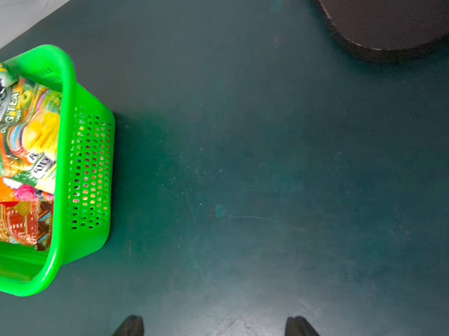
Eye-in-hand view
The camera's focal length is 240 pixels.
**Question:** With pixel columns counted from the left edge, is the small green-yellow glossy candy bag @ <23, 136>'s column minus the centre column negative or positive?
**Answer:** negative

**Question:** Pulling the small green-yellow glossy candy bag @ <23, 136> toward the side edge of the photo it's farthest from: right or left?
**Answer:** right

